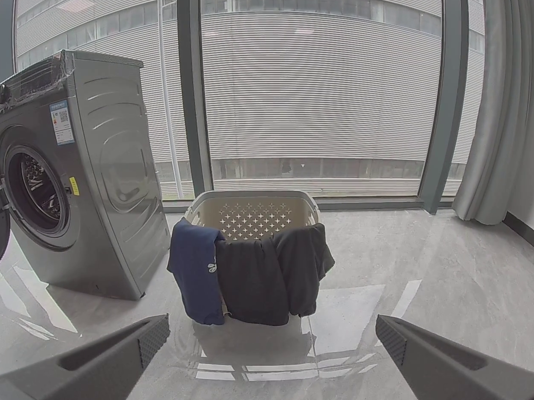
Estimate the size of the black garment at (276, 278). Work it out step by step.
Physical span ≈ 30.2 cm
Edges: (220, 288), (329, 269)
Apparent span = √((329 - 220)² + (288 - 269)²) = 111 px
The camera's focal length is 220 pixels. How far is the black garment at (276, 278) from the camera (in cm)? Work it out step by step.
Depth = focal length · physical span / apparent span = 220 · 30.2 / 111 = 59.9 cm
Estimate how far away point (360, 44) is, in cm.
99.6
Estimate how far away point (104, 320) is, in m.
0.64
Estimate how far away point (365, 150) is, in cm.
128.8
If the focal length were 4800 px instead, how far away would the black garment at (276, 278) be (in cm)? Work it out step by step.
Depth = focal length · physical span / apparent span = 4800 · 30.2 / 111 = 1305.9 cm
